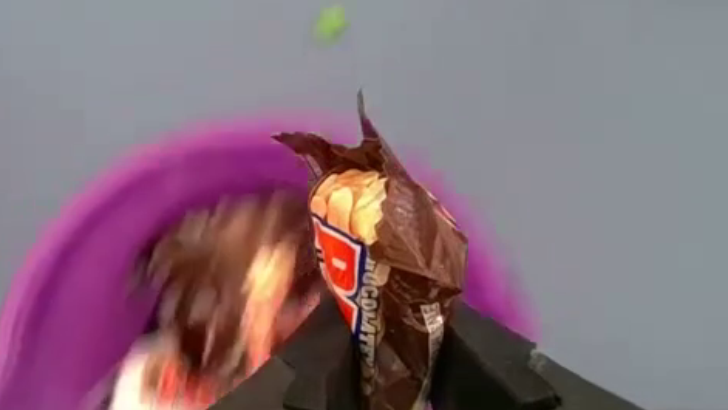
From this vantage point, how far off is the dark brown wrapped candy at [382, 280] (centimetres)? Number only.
7.7
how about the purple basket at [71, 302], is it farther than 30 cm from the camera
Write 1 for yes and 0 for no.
0
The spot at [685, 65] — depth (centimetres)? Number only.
35.7
